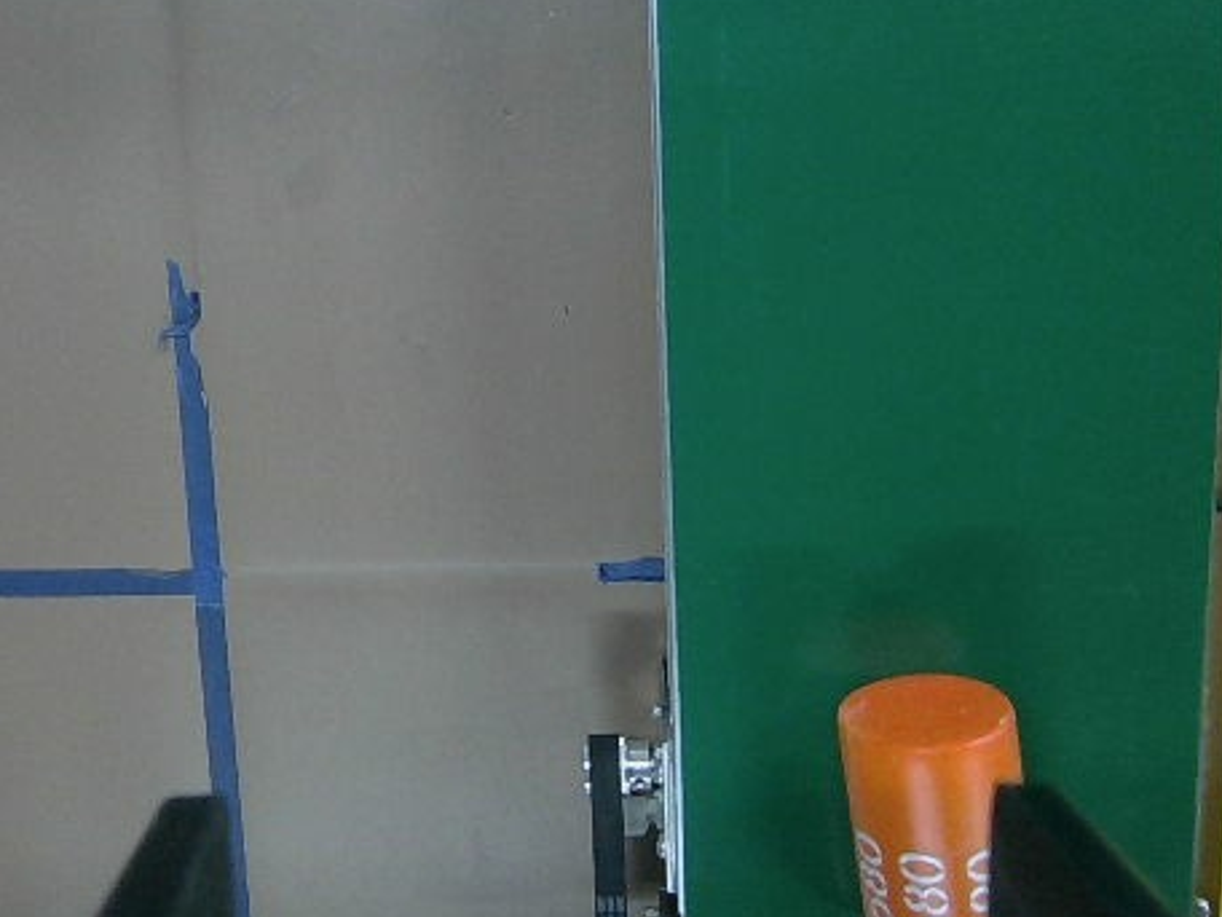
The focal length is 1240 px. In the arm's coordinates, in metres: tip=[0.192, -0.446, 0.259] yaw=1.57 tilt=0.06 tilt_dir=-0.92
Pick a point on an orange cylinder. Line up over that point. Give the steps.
Orange cylinder: at (925, 738)
Going straight down, the gripper lands at: (588, 442)
Error right in the picture ≈ 0.080 m
Error up in the picture ≈ -0.050 m
Picture right, in the arm's axes = (cos(yaw), sin(yaw)) = (cos(1.57), sin(1.57)) = (0.001, 1.000)
Picture up, in the arm's axes = (-sin(yaw), cos(yaw)) = (-1.000, 0.001)
Move = error right × picture right + error up × picture up = 0.080 × (0.001, 1.000) + (-0.050) × (-1.000, 0.001) = (0.050, 0.080) m
Target = tip + move = (0.192, -0.446) + (0.050, 0.080) = (0.242, -0.366) m
Distance to move = √(0.050² + 0.080²) = 0.094 m
Already lined up (within 0.02 m)? 0.094 ≥ 0.02, so no
